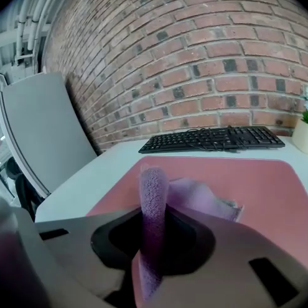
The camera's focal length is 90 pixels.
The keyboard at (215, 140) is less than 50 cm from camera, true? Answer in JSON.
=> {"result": true}
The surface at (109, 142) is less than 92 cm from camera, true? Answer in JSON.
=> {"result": true}
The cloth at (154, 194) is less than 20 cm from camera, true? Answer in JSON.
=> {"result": true}
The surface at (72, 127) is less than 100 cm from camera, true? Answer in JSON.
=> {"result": true}
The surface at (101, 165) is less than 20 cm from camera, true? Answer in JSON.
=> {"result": false}
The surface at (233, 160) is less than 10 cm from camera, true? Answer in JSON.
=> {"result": false}
